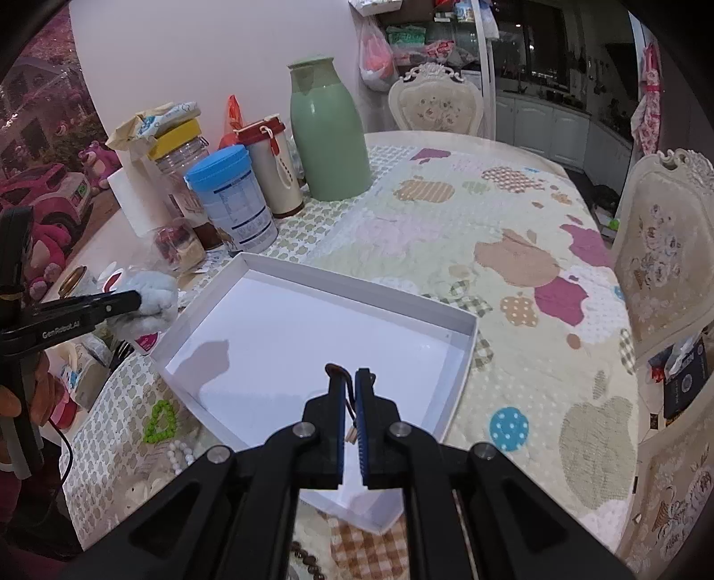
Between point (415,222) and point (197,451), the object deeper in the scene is point (415,222).
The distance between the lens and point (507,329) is 25.5 cm.
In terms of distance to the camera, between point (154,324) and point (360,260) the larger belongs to point (360,260).
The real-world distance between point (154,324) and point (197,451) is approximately 14.2 cm.
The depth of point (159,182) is 39.9 cm.
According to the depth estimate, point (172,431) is 24.7 cm from the camera.
